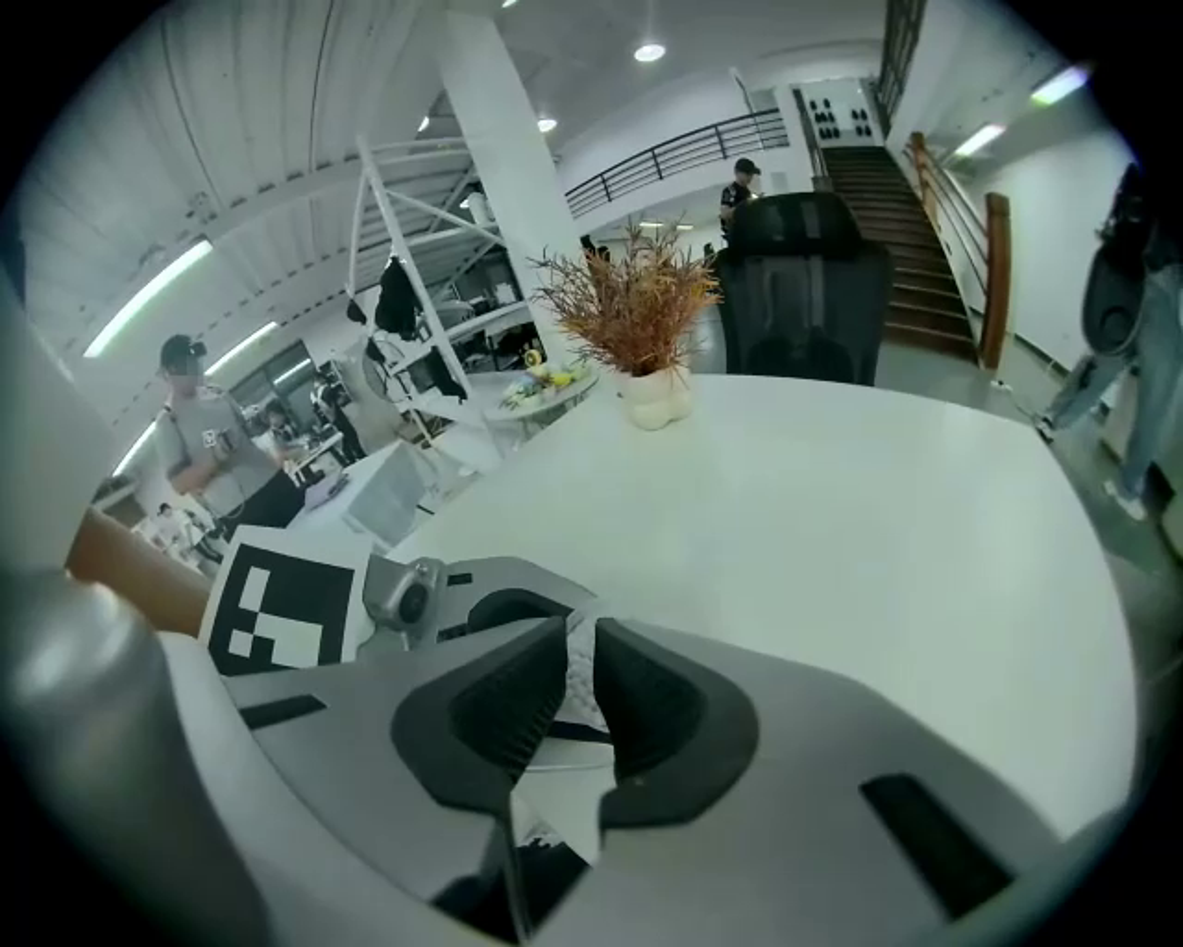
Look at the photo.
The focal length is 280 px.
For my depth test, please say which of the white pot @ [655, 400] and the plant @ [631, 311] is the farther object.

The white pot.

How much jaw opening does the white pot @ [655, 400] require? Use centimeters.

~9.3 centimeters.

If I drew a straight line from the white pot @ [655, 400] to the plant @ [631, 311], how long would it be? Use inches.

~4.7 inches.

